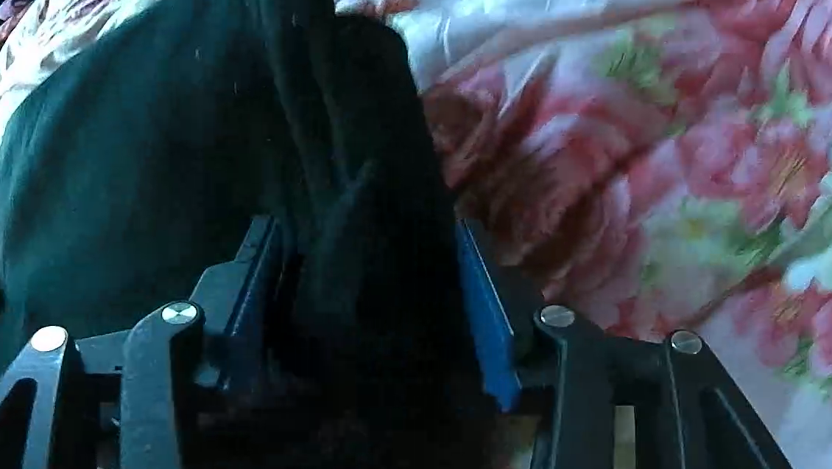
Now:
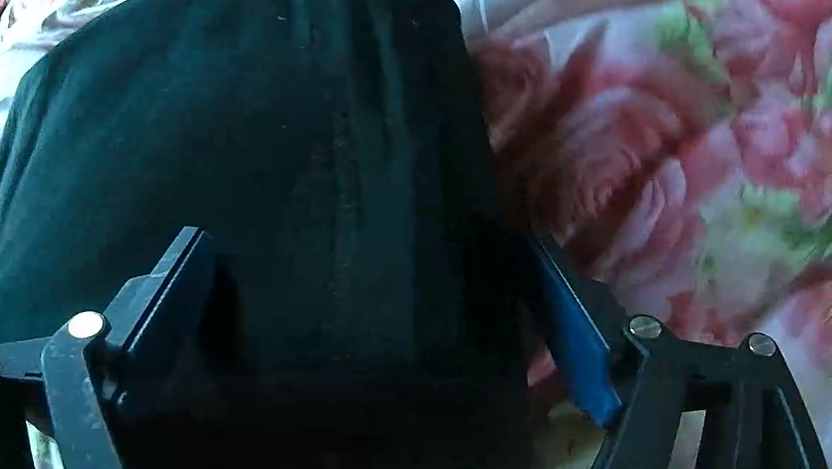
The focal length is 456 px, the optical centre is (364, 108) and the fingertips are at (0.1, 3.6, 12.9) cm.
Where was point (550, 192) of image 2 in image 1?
[505, 212]
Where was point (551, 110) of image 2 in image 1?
[507, 137]
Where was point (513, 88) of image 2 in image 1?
[472, 118]
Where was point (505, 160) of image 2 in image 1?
[466, 184]
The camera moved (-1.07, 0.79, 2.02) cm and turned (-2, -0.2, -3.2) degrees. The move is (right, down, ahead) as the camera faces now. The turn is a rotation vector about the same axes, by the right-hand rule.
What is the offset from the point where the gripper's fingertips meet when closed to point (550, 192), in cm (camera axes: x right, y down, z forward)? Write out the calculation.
In image 1: (505, 212)
Lens distortion: too large to triangulate
Depth ≈ 14.0 cm
Right of the camera ≈ 6.1 cm
Down from the camera ≈ 2.8 cm
Offset = (right, down, depth) - fingertips = (6.1, 2.8, 14.0) - (0.1, 3.6, 12.9) = (6.0, -0.8, 1.1) cm
Between the fingers? no
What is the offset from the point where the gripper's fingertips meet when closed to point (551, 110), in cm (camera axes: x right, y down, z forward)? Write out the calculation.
In image 1: (507, 137)
Lens distortion: too large to triangulate
Depth ≈ 15.6 cm
Right of the camera ≈ 6.8 cm
Down from the camera ≈ 0.1 cm
Offset = (right, down, depth) - fingertips = (6.8, 0.1, 15.6) - (0.1, 3.6, 12.9) = (6.7, -3.5, 2.7) cm
Between the fingers? no
